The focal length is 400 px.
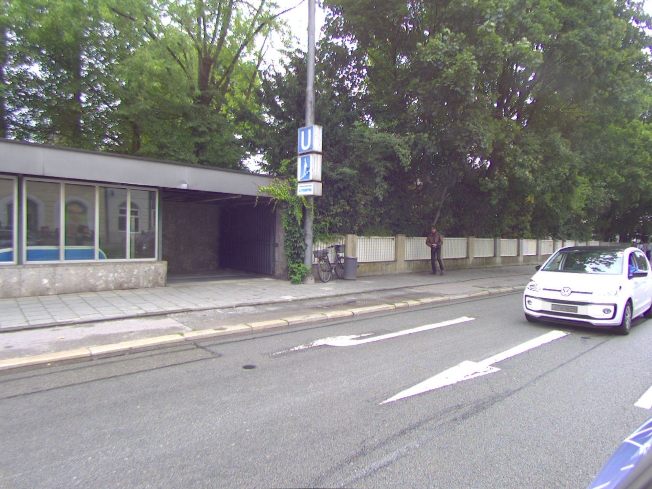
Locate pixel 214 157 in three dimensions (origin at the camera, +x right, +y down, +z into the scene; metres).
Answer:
(-3.86, -2.91, 13.89)

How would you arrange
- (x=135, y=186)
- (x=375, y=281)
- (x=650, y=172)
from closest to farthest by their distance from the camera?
(x=135, y=186), (x=375, y=281), (x=650, y=172)

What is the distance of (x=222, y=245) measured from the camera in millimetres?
14980

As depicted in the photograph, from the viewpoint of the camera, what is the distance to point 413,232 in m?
16.5

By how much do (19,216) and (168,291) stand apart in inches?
131

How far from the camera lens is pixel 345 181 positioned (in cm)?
1309

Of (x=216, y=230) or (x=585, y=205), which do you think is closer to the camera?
(x=216, y=230)

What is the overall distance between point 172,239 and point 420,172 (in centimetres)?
1058

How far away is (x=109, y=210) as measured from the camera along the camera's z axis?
1279cm

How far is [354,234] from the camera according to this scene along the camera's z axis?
1409 centimetres

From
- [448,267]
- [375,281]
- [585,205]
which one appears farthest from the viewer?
[585,205]

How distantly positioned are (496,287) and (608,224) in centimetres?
2894

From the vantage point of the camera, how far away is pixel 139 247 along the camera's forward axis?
13424 millimetres

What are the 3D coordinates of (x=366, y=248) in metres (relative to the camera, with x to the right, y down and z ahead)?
(1.45, 0.15, 14.76)

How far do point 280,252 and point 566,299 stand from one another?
25.2ft

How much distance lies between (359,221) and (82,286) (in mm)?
8743

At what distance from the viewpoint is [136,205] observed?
13.3m

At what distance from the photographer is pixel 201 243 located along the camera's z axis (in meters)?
14.9

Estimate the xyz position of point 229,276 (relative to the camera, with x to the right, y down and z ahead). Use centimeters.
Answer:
(-306, 96, 1268)

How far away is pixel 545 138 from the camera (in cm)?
1508

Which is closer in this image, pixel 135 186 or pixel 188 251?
pixel 135 186

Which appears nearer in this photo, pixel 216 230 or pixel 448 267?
pixel 216 230

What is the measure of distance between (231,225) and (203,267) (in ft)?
6.37
